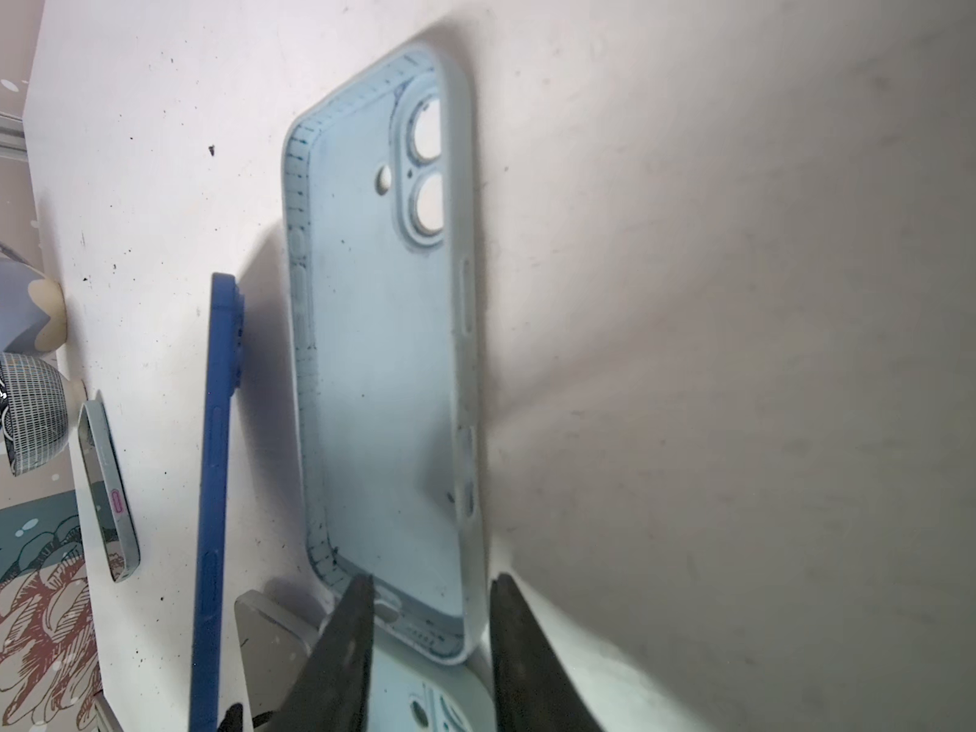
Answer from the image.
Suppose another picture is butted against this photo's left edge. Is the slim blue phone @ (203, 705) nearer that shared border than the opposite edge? yes
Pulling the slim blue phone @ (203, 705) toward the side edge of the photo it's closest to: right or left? left
